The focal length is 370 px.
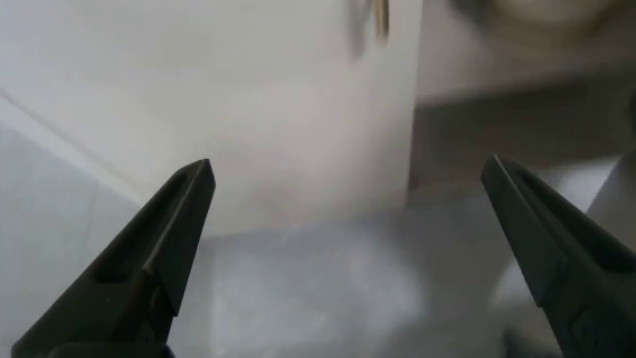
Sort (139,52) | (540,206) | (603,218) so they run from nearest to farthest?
(540,206) < (139,52) < (603,218)

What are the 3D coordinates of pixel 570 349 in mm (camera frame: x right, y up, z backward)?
(58, -39, -81)

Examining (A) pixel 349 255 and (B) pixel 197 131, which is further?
(A) pixel 349 255

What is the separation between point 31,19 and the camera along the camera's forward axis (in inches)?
9.95

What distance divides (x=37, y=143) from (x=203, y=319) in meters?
0.453

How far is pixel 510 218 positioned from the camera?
108mm

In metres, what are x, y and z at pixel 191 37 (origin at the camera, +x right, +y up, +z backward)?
(-0.095, 0.107, -0.280)

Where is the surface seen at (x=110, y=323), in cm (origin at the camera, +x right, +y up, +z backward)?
(-3.9, -2.7, -6.8)

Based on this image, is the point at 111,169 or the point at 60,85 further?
the point at 111,169

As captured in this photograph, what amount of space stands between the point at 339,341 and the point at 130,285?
67.9 centimetres

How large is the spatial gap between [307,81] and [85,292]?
11.25 inches

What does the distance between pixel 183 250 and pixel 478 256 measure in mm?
713

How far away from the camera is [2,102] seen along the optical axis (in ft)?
1.052

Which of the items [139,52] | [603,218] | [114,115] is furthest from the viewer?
[603,218]

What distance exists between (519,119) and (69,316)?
75.8cm

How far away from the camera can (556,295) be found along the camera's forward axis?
3.39 inches

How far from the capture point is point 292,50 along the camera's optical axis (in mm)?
302

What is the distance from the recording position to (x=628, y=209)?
634mm

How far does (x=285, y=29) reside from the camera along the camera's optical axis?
284 mm

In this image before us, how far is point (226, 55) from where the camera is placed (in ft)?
0.978

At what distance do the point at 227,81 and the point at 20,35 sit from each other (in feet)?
0.477

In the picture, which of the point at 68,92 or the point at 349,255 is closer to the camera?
the point at 68,92

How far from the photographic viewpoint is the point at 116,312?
70mm
